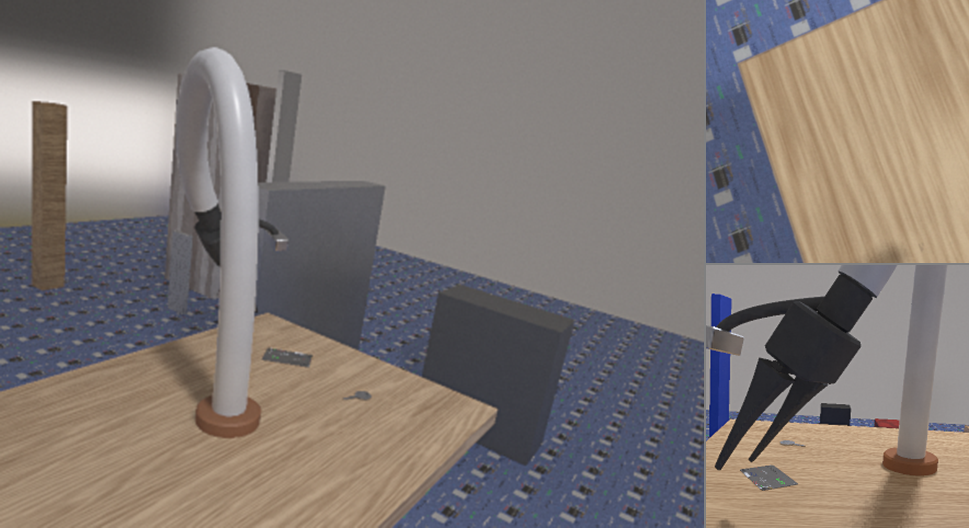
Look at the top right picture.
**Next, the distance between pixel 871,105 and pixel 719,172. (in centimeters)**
Around 108.4 cm, point to point.

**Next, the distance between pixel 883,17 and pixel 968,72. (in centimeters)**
Around 4.6 cm, point to point.

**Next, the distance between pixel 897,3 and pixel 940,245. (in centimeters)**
Around 10.7 cm, point to point.

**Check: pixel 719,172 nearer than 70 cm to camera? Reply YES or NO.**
NO

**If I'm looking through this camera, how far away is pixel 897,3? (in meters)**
It's roughly 0.186 m from the lens.

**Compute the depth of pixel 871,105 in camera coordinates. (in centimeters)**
The depth is 18.4 cm.

